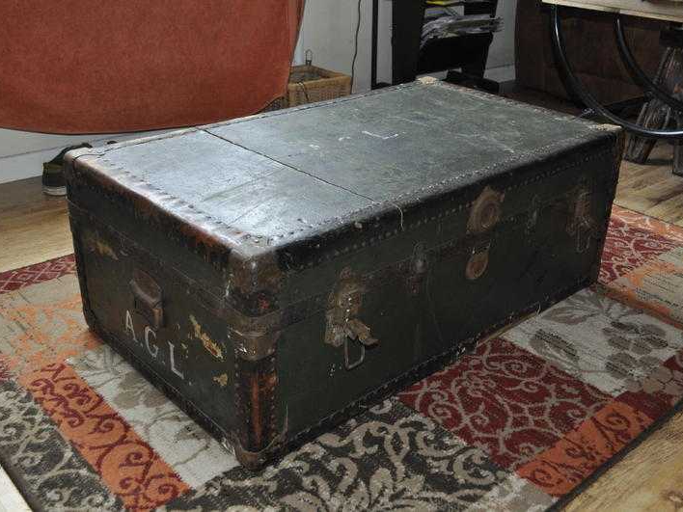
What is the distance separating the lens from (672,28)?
2.46 m

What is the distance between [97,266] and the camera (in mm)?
1497

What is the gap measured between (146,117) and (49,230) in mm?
444

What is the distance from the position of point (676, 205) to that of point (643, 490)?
141 cm

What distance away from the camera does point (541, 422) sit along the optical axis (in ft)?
4.60

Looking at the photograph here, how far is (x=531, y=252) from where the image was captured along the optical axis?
1.62 meters

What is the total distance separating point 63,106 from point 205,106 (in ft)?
1.39

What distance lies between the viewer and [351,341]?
1.30m

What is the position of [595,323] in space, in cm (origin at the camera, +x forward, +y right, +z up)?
(174, 58, -15)

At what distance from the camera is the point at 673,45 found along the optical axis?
2468 millimetres

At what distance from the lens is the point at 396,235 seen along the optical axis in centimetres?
129

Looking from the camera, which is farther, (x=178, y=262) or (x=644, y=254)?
(x=644, y=254)

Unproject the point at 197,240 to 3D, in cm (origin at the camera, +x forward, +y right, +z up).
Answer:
(118, -22, 2)

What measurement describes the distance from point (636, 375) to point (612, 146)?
0.51m

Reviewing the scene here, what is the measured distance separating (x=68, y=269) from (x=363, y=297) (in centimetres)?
96

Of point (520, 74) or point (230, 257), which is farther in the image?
point (520, 74)

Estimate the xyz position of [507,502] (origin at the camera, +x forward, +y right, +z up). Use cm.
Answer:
(121, 26, -39)

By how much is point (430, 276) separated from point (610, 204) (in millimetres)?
649

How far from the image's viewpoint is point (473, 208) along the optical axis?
1.40 m

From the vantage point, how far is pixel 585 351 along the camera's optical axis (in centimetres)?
163

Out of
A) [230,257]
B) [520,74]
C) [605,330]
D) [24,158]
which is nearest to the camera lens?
[230,257]

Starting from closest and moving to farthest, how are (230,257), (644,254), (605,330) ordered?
(230,257)
(605,330)
(644,254)
